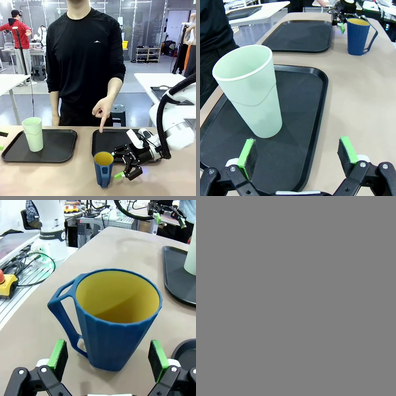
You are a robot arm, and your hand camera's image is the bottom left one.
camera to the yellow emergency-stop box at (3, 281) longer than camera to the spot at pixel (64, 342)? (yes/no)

Yes

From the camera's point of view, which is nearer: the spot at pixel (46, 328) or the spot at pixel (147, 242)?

The spot at pixel (46, 328)

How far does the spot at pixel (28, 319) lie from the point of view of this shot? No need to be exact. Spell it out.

Ten inches

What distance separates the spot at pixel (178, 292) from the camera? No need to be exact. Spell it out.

Twelve inches

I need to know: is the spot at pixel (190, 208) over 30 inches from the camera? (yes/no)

Yes

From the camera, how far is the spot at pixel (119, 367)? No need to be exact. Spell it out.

Seven inches

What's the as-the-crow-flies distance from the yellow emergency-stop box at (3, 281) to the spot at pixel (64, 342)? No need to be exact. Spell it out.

Eighteen inches

